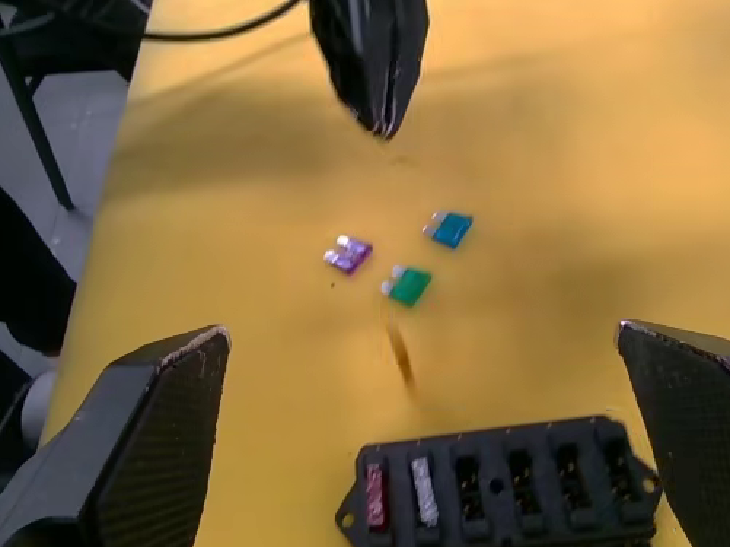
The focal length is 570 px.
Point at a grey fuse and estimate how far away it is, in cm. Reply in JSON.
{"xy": [424, 493], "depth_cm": 17.1}
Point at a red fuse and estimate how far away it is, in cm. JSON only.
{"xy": [375, 496], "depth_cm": 17.3}
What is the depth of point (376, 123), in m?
0.145
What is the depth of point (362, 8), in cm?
14.8
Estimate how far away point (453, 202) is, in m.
0.274
